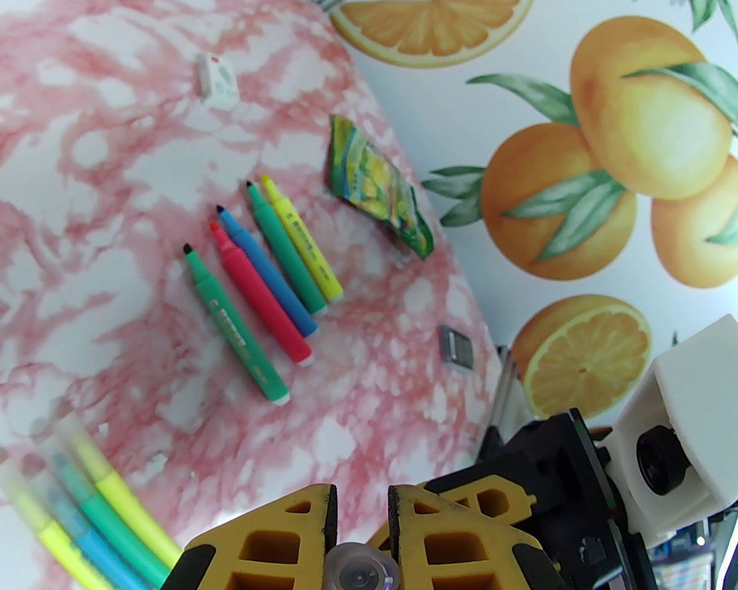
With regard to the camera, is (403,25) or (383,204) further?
(403,25)

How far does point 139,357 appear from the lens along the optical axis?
0.203 m

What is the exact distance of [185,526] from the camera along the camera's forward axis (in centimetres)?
18.9

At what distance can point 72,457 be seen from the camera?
14.6cm

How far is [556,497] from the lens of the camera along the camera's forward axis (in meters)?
0.120

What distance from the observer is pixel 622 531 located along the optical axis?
109 millimetres

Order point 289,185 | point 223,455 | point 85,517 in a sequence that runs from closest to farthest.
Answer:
point 85,517 < point 223,455 < point 289,185

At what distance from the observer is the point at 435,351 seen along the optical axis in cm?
49.5

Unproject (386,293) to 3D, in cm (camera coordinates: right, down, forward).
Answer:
(1.8, -0.1, 43.8)

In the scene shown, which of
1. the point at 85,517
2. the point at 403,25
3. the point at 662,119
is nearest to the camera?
the point at 85,517

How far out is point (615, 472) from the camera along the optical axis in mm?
128

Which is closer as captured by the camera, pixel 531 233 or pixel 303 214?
pixel 303 214

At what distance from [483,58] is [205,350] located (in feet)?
1.928

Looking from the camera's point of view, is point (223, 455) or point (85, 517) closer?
point (85, 517)

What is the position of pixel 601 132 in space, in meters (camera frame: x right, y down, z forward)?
(0.363, -0.252, 0.527)

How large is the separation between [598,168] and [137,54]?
629 millimetres

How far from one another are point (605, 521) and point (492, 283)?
0.629 meters

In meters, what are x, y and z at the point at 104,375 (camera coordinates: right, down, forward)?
(-0.140, 0.043, 0.182)

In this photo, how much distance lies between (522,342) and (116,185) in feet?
2.295

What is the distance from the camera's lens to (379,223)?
0.469 metres

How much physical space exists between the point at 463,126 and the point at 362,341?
16.80 inches

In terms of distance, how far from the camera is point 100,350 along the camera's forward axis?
0.184 m

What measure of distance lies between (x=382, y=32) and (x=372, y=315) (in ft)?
1.653
